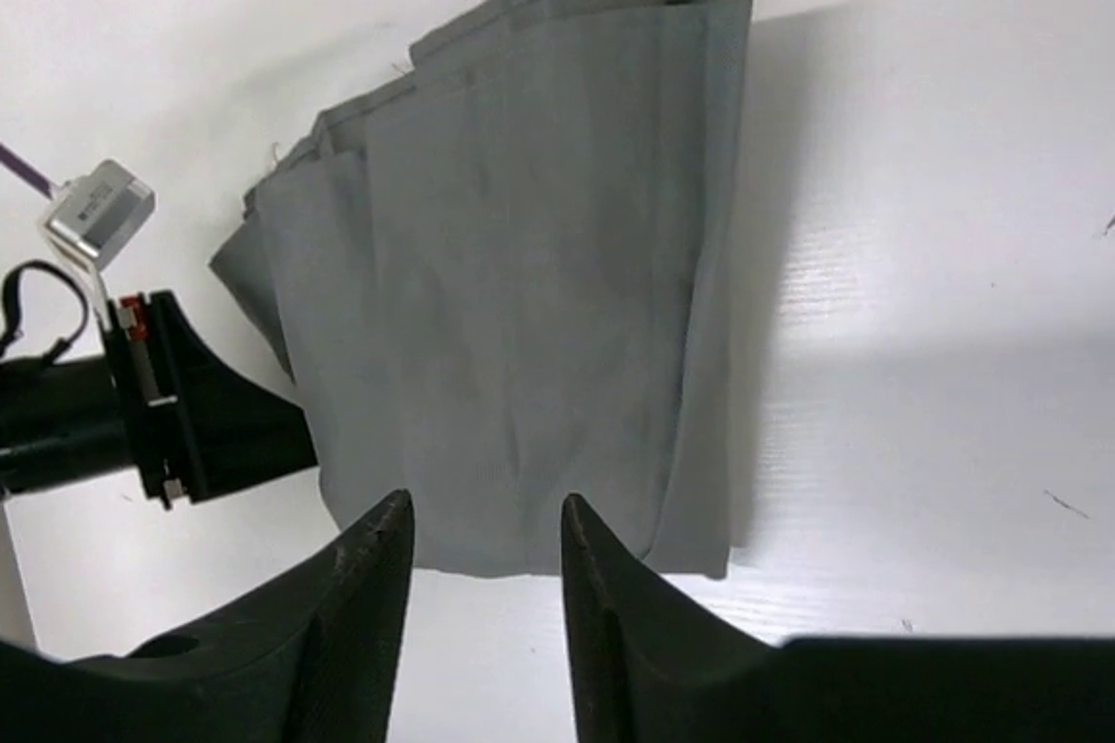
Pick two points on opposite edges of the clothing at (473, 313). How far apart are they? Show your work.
Physical span ≈ 23.9 cm
Opposite edges: (463, 574), (486, 0)
Apparent span = √((486 - 463)² + (574 - 0)²) = 574 px
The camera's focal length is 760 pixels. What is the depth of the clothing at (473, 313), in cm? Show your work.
Distance from the camera = focal length × physical span / apparent span = 760 × 23.9 / 574 = 31.6 cm
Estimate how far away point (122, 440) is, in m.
0.343
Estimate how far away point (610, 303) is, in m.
0.282
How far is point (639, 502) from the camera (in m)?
0.297
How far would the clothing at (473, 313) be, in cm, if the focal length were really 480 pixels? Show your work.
Distance from the camera = focal length × physical span / apparent span = 480 × 23.9 / 574 = 20.0 cm
